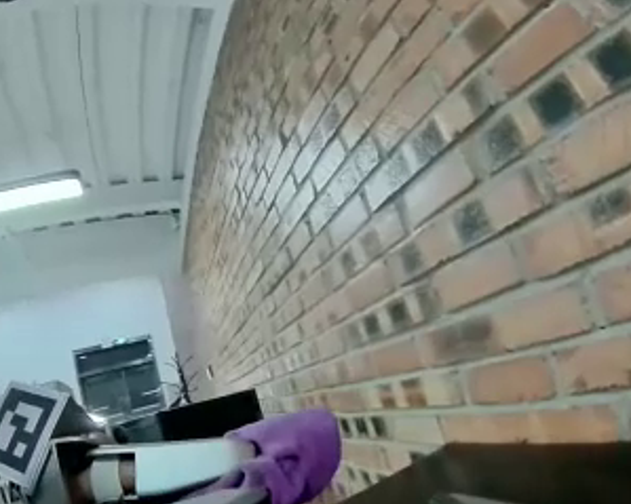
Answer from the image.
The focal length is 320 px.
Find which of the spot at pixel <100, 93> and the spot at pixel <216, 123> lies farther from the camera. -> the spot at pixel <100, 93>
Which of these is closer to the viewer: the spot at pixel <74, 203> or the spot at pixel <361, 277>? -> the spot at pixel <361, 277>
Could you check which is nearer to the camera, the spot at pixel <589, 330> or the spot at pixel <163, 148>? -> the spot at pixel <589, 330>
Distance of the spot at pixel <364, 370> from the lens? -> 0.54m
Please determine how far apart the spot at pixel <163, 148> and the spot at pixel <589, 330> are. -> 2.52m
